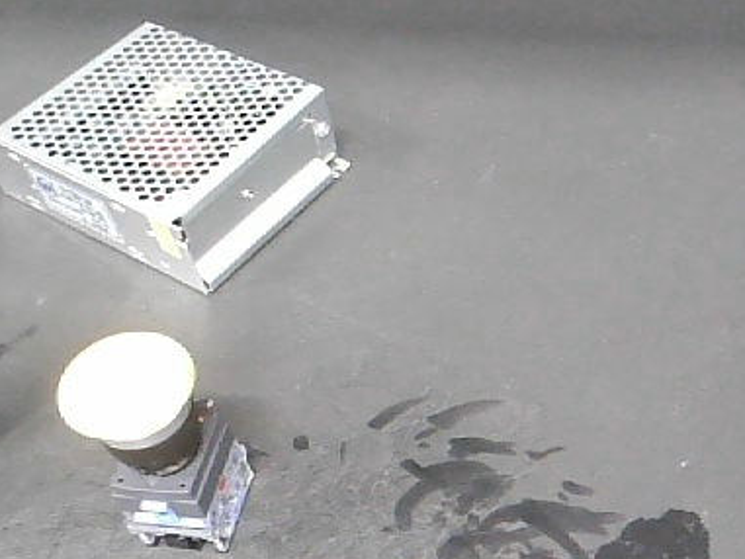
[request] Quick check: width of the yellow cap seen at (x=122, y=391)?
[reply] About 0.039 m.
